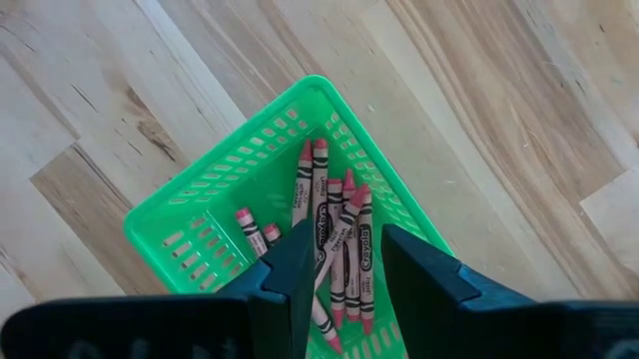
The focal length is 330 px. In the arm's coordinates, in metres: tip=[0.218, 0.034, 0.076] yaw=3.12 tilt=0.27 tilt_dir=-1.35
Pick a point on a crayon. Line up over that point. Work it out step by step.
Crayon: pixel (364, 219)
Spot straight below the gripper: (353, 199)
Error right in the image ≈ 0.007 m
Error up in the image ≈ -0.012 m
Image right, in the arm's axes = (cos(yaw), sin(yaw)) = (cos(3.12), sin(3.12)) = (-1.000, 0.022)
Image up, in the arm's axes = (-sin(yaw), cos(yaw)) = (-0.022, -1.000)
Move = error right × image right + error up × image up = 0.007 × (-1.000, 0.022) + (-0.012) × (-0.022, -1.000) = (-0.007, 0.012) m
Target = tip + move = (0.218, 0.034) + (-0.007, 0.012) = (0.211, 0.046) m
Length of the move = √((-0.007)² + 0.012²) = 0.014 m
Already lined up (within 0.02 m)? 0.014 < 0.02, so yes
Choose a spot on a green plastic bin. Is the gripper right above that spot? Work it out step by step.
Green plastic bin: pixel (183, 230)
Spot straight below the gripper: (353, 199)
Error right in the image ≈ -0.090 m
Error up in the image ≈ -0.015 m
Image right, in the arm's axes = (cos(yaw), sin(yaw)) = (cos(3.12), sin(3.12)) = (-1.000, 0.022)
Image up, in the arm's axes = (-sin(yaw), cos(yaw)) = (-0.022, -1.000)
Move = error right × image right + error up × image up = -0.090 × (-1.000, 0.022) + (-0.015) × (-0.022, -1.000) = (0.090, 0.013) m
Target = tip + move = (0.218, 0.034) + (0.090, 0.013) = (0.308, 0.047) m
Length of the move = √(0.090² + 0.013²) = 0.091 m
Lined up (within 0.02 m)? 0.091 ≥ 0.02, so no
